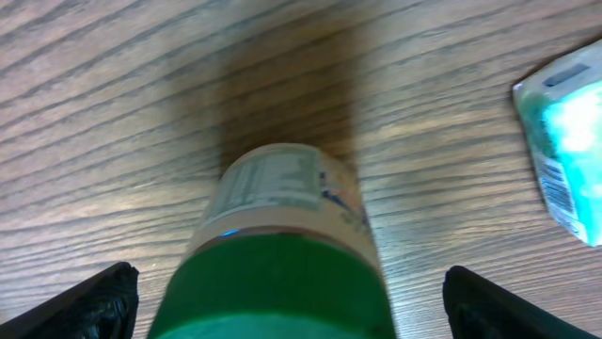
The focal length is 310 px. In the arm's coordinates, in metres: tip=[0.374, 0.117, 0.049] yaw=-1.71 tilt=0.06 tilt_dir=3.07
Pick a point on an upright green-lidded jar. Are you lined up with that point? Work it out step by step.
Upright green-lidded jar: pixel (283, 254)
Where the gripper would land: (298, 187)
Offset right in the picture ≈ -0.003 m
Offset up in the picture ≈ 0.024 m, after correcting for the viewing angle (in raw pixels, the point is below the landing spot)
Picture right, in the arm's axes = (cos(yaw), sin(yaw)) = (cos(-1.71), sin(-1.71)) = (-0.139, -0.990)
Picture up, in the arm's axes = (-sin(yaw), cos(yaw)) = (0.990, -0.139)
Move = offset right * picture right + offset up * picture up = -0.003 * (-0.139, -0.990) + 0.024 * (0.990, -0.139) = (0.024, 0.000) m
New position = tip + move = (0.374, 0.117) + (0.024, 0.000) = (0.398, 0.117) m
Length of the move = sqrt(0.024^2 + 0.000^2) = 0.024 m
Lined up (within 0.02 m)? 0.024 >= 0.02, so no
